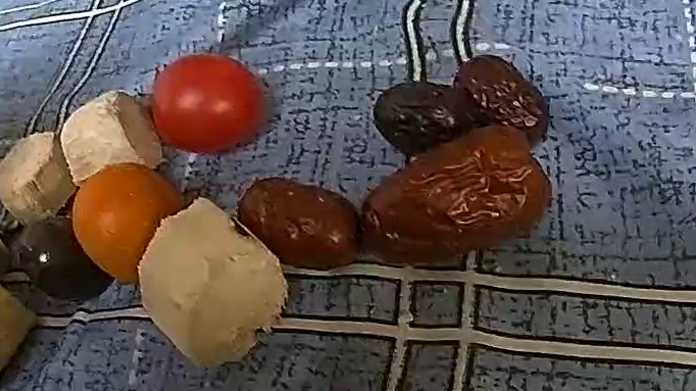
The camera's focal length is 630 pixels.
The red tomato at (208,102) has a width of 3.3 centimetres.
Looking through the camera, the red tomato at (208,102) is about 16.9 centimetres away.
